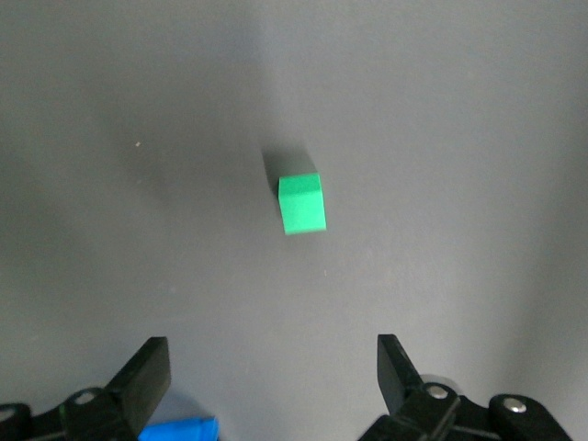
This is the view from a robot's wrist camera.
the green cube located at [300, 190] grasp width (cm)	3.5
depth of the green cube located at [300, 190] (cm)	29.2
